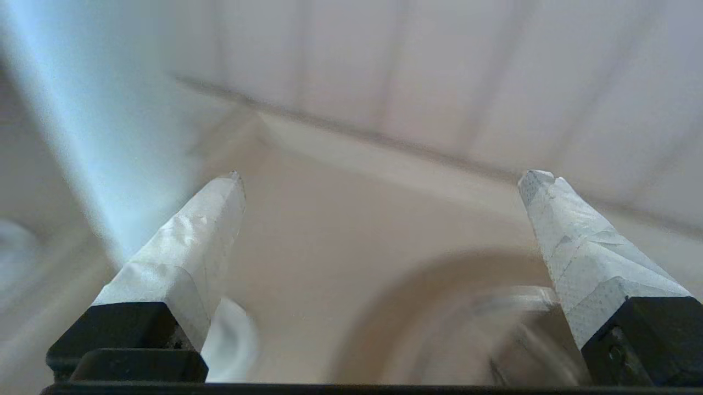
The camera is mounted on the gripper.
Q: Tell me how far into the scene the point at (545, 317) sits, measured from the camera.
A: 260 millimeters
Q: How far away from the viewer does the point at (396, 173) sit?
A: 340 millimeters
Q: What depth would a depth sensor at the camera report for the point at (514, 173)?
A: 332 millimeters
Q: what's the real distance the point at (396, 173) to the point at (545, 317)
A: 170 millimeters
